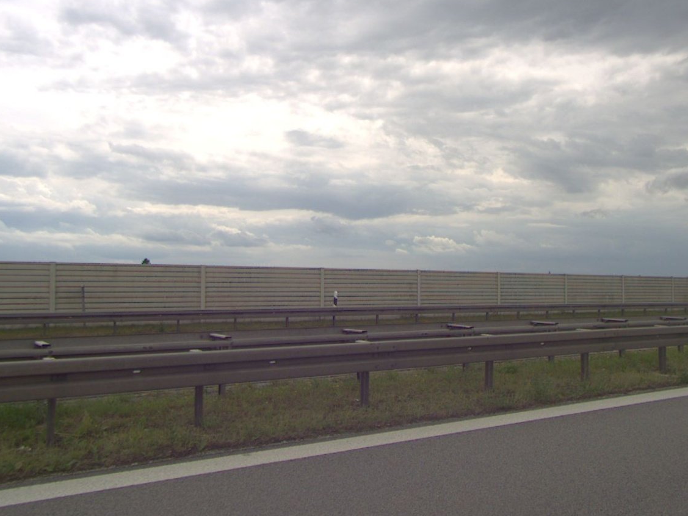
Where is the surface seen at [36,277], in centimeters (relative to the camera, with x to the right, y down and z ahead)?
(-953, 58, 1791)

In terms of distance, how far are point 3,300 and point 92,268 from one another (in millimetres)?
2751

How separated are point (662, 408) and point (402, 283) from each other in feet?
63.3

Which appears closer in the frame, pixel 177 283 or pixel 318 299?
pixel 177 283

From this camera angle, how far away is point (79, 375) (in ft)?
15.5

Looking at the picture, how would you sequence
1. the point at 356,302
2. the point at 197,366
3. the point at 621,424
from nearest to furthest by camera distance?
the point at 197,366 → the point at 621,424 → the point at 356,302

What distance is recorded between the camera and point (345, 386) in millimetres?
7539

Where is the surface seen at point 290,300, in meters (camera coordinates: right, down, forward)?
(-2.09, 1.56, 23.00)

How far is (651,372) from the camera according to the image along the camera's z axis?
30.0 feet

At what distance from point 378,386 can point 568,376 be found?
3023mm

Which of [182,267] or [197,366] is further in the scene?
[182,267]

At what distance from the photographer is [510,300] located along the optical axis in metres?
27.4

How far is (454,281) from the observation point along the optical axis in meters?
27.9

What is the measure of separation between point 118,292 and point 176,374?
15.3 m

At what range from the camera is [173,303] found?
2034cm

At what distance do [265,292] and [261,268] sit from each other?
0.89 m

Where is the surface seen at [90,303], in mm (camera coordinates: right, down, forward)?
(-8190, 1428, 18787)

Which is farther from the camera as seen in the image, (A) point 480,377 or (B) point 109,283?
(B) point 109,283

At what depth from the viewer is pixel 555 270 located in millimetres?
32034

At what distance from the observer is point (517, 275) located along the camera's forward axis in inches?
1197

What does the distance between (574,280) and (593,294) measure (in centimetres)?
179

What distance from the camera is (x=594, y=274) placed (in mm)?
33982

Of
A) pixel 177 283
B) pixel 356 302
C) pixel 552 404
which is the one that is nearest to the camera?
pixel 552 404
